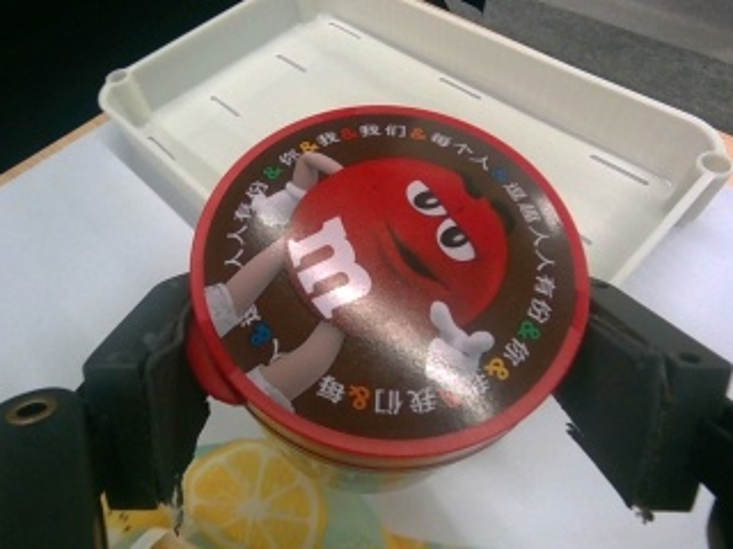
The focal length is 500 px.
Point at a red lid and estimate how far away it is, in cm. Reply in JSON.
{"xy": [392, 282], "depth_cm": 8.1}
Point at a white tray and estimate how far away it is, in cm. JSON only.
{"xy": [287, 60], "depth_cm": 37.8}
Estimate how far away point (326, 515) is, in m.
0.168
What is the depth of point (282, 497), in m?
0.169
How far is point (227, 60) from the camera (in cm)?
37.6
